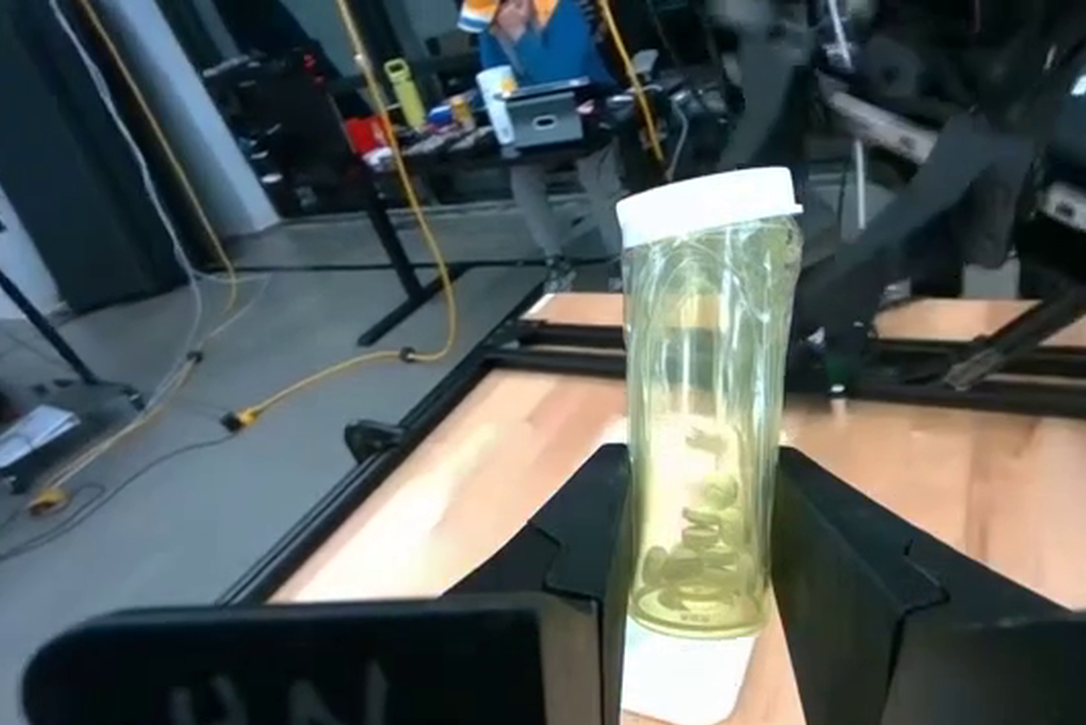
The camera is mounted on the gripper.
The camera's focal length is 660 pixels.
- what depth is the white cap at
Measure in m. Number only.
= 0.09
- How far is the person located at (552, 52) located from the white cap located at (711, 205) (m)? Number only.
= 2.73
- Say the depth of the person. Measure in m. Number only.
= 2.51
